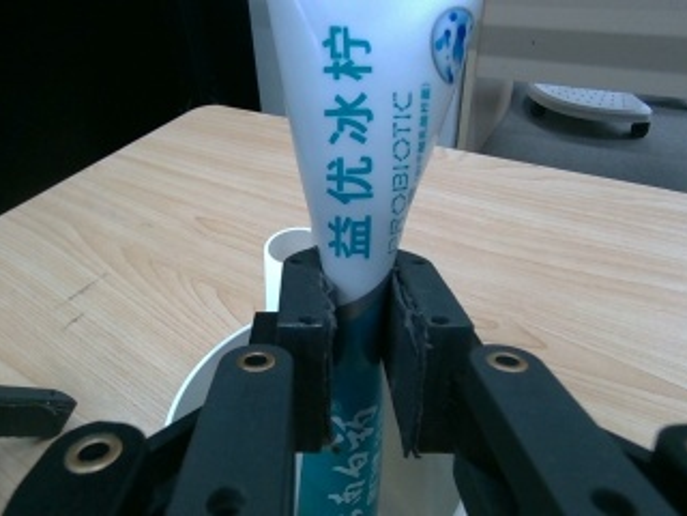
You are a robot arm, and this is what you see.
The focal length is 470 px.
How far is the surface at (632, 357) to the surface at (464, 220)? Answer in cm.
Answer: 13.5
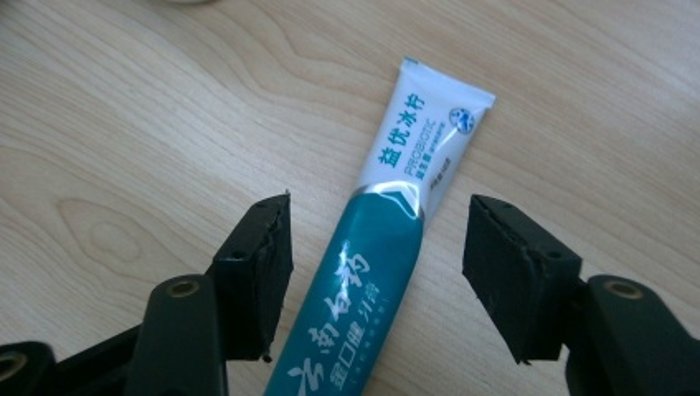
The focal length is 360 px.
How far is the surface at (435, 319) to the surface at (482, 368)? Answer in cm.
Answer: 2.7
